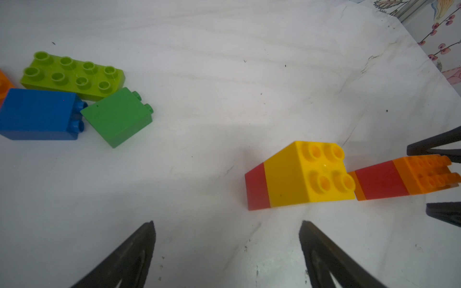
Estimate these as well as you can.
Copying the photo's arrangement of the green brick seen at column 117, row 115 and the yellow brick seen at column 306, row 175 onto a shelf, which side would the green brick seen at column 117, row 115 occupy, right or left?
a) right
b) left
b)
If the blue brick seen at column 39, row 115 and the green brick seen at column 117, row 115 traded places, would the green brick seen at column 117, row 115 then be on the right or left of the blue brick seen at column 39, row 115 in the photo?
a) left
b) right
a)
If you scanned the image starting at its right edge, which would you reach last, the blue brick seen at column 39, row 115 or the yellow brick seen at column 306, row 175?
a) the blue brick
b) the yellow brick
a)
